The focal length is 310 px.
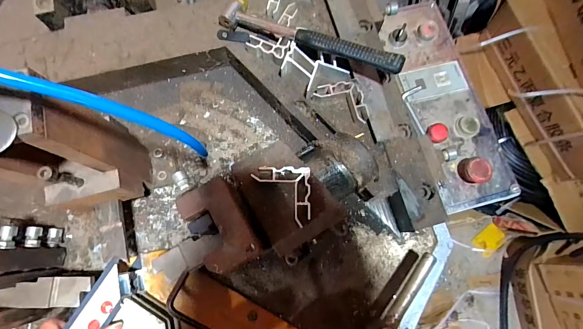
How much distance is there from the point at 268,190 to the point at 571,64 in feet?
3.869

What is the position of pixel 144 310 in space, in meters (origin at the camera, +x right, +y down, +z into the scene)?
(-0.157, 0.155, 0.332)

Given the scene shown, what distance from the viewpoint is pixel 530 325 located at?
3.861 feet

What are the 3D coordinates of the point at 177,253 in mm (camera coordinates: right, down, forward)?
(-126, 97, 342)

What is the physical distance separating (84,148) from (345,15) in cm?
34.7

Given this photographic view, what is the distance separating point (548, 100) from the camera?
1.018 metres

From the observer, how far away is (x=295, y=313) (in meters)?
0.380

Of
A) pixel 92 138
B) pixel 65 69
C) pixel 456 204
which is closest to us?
pixel 92 138

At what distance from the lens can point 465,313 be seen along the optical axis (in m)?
1.279

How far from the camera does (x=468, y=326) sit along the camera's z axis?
1.254m

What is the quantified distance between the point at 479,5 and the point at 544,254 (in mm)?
1078

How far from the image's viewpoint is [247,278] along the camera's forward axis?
39.0 centimetres

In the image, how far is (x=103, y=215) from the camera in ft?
1.108

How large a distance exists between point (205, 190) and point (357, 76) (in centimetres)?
23.9

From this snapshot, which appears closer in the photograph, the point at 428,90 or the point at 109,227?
the point at 109,227

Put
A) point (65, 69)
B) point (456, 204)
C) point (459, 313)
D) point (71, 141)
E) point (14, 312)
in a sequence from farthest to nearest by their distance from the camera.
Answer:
point (459, 313) > point (456, 204) > point (65, 69) > point (14, 312) > point (71, 141)

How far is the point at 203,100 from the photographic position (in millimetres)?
450

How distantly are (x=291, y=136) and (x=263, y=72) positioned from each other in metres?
0.093

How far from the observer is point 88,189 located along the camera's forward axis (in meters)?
0.304

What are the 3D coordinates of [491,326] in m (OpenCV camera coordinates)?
(0.809, 0.653, 1.263)

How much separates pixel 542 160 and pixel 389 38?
971 mm

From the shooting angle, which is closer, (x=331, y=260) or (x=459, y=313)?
(x=331, y=260)
